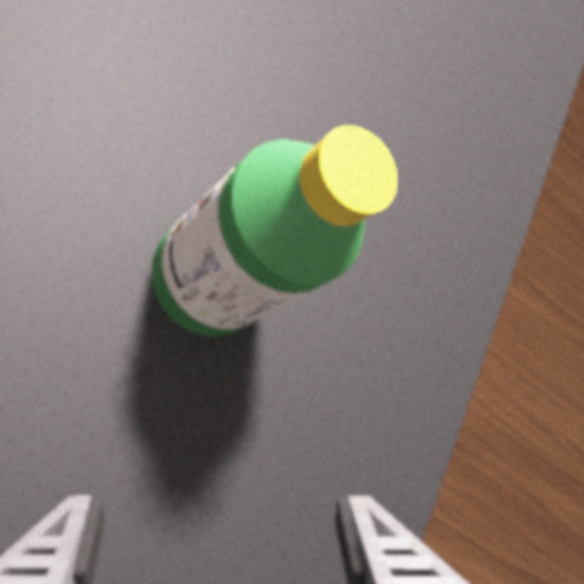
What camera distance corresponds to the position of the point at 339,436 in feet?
1.188

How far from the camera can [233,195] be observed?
266mm

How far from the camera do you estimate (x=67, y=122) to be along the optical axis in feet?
1.096

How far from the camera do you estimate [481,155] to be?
1.541 ft

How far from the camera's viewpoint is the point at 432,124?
455 millimetres

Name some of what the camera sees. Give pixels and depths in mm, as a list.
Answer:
- bottle (273, 231): 259 mm

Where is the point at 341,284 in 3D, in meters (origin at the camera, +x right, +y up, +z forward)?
(0.025, 0.004, 0.388)

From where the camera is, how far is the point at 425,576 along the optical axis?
118 millimetres

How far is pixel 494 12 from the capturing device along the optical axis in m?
0.514

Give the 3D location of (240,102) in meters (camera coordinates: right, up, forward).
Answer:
(-0.028, 0.097, 0.387)

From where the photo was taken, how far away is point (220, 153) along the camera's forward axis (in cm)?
37.2
